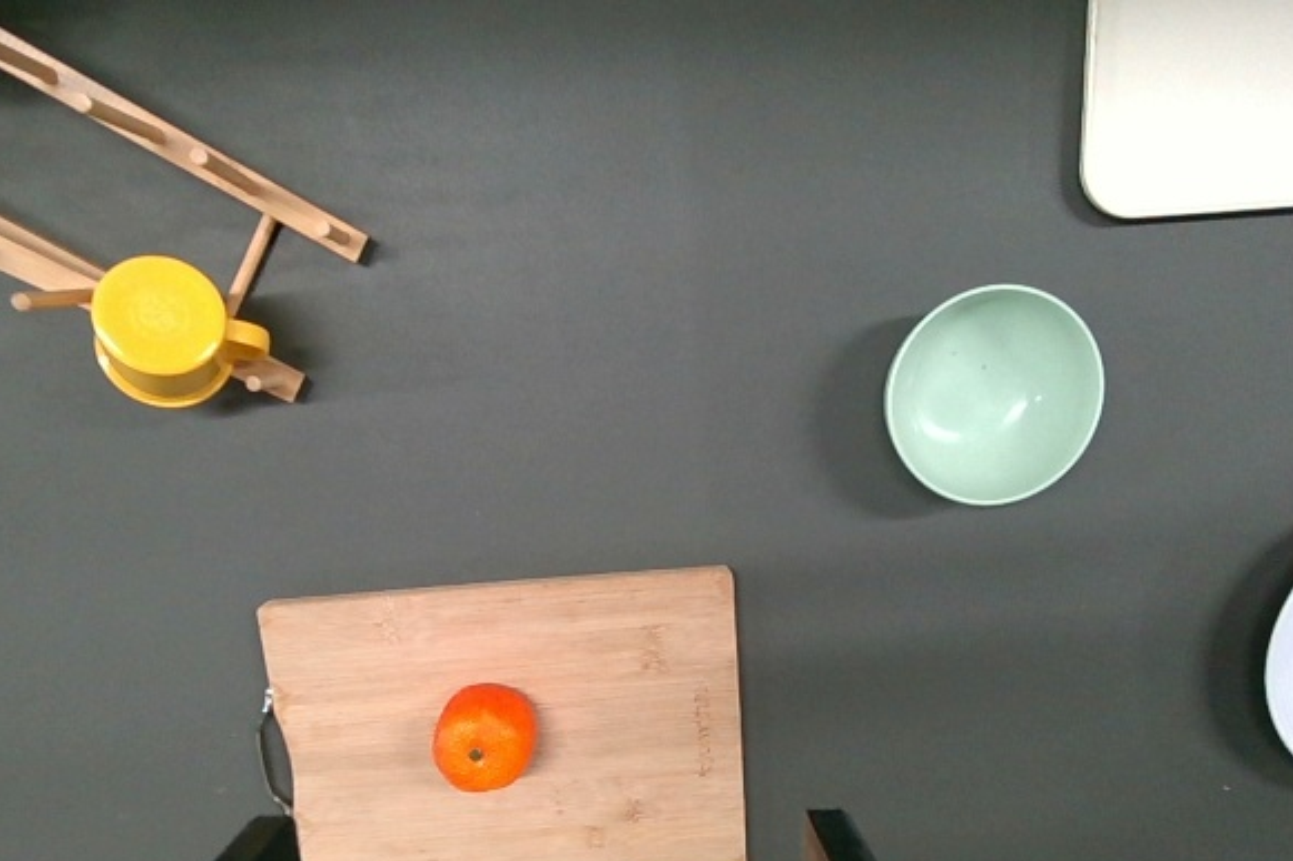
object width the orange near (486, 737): 6.9 centimeters
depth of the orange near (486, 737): 56.1 centimeters
